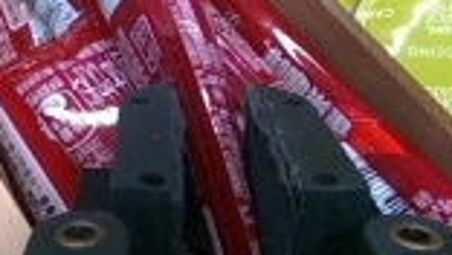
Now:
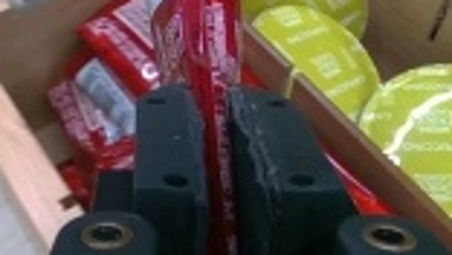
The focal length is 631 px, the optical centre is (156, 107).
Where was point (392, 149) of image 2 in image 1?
[394, 54]
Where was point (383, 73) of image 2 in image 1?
out of view
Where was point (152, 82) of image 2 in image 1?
out of view
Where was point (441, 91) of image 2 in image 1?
out of view
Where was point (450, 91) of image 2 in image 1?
out of view
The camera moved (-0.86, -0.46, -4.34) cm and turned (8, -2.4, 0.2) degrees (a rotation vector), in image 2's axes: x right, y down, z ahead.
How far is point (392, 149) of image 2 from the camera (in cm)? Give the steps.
Same point in image 1: (394, 54)
Lens distortion: small
Corrected for the turn = (394, 54) rotated by (-8, 2.4, -0.2) degrees = (424, 141)
Shift in x = 424 − 392 = 32 px
Pixels from centre = 424 − 156 = 268 px
Depth = (focal length × move right − pixels from centre × move ahead) ÷ shift = (631 × (-0.86) − 268 × (-4.34)) ÷ 32 = (-542.66 − (-1163.12)) ÷ 32 = 620.46 ÷ 32 = 19.4 cm
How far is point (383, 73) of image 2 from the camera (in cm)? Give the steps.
Same point in image 1: out of view, so can't triangulate
Depth by eye ≈ 24.3 cm
